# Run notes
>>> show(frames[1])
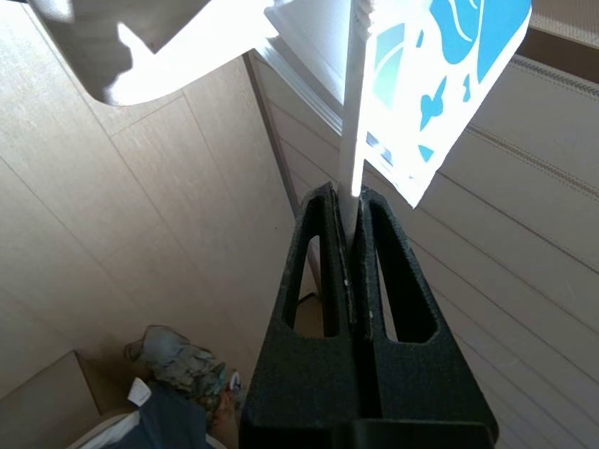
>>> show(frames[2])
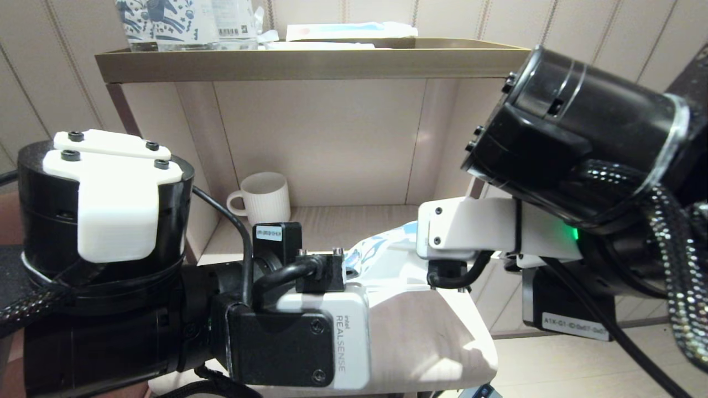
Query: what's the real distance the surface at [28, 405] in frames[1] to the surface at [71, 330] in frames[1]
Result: 8.5 inches
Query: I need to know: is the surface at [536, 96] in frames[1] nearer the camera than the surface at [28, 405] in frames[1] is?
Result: Yes
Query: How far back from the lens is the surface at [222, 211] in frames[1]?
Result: 51.8 inches
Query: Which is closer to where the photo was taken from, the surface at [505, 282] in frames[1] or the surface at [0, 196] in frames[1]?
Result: The surface at [505, 282] in frames[1]
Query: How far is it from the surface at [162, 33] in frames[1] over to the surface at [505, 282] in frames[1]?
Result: 29.1 inches
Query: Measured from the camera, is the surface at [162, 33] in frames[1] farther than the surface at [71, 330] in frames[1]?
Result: No
